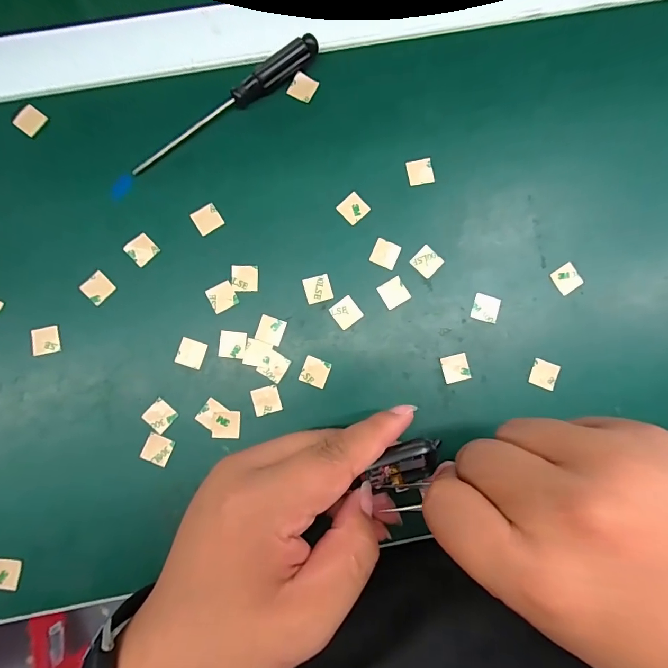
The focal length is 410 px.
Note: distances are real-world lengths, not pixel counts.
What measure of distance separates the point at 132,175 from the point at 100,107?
0.169ft

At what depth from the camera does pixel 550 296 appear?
0.805 ft

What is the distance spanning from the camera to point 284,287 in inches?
9.53

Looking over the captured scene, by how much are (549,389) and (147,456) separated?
234 mm

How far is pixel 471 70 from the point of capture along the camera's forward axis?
253mm

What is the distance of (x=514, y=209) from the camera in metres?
0.251

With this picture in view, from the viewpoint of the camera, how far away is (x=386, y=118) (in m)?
0.251

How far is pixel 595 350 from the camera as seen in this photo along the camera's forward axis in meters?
0.242

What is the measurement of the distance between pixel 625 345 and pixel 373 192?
0.576 ft

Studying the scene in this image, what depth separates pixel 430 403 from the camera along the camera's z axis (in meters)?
0.238

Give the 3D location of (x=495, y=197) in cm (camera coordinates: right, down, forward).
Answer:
(9.9, -8.4, 25.1)

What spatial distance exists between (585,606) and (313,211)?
0.217 m

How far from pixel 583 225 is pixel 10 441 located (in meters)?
0.360

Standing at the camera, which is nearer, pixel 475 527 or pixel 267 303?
pixel 475 527

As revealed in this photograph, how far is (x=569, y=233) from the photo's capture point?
9.81 inches

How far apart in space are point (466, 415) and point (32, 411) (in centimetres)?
24.9

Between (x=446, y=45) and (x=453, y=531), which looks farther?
(x=446, y=45)

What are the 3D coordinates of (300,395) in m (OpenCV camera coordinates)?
(-0.019, 0.036, 0.237)

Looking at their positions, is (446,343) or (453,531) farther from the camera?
(446,343)

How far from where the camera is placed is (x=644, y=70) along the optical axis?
26.2 centimetres

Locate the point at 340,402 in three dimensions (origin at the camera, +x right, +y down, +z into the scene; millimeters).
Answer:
(4, 40, 238)
